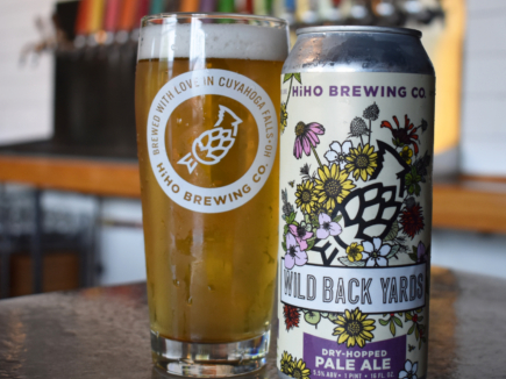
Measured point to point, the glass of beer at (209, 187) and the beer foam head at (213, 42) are 0.06 m apart.
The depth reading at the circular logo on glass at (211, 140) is 0.51 m.
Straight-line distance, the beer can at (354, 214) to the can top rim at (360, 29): 0.08 m.
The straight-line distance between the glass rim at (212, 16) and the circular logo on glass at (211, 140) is 0.06 m.
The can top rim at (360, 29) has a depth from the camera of 0.47 m.
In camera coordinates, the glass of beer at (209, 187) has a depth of 0.51 m.
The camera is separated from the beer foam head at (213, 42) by 0.51 m.
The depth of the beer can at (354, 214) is 0.47 m.
